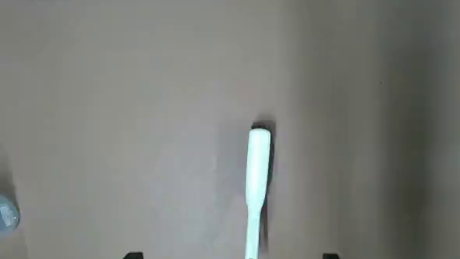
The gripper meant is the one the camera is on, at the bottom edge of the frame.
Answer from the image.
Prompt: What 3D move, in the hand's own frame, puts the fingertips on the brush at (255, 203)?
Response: right 1.0 centimetres; down 7.9 centimetres; forward 39.7 centimetres

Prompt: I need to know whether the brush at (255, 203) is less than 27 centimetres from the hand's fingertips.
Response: no

